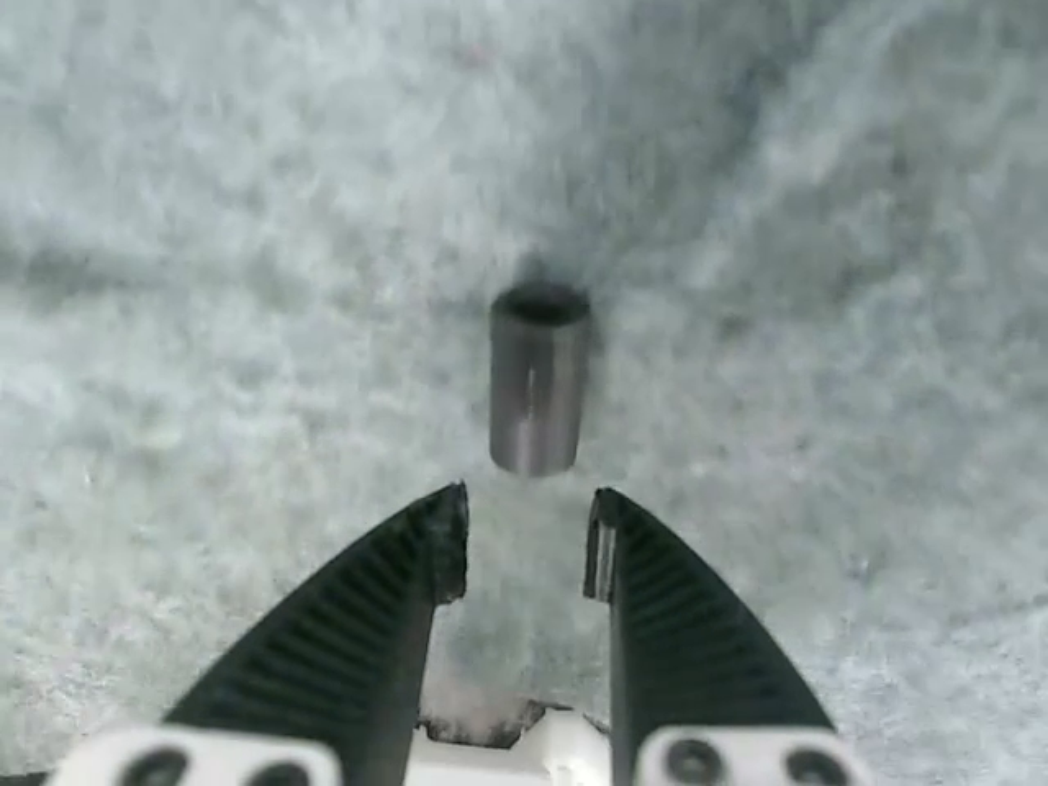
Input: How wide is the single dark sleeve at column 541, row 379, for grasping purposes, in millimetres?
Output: 19
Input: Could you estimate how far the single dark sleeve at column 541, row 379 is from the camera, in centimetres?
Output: 13.6
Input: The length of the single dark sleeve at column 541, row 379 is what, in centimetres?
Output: 3.9
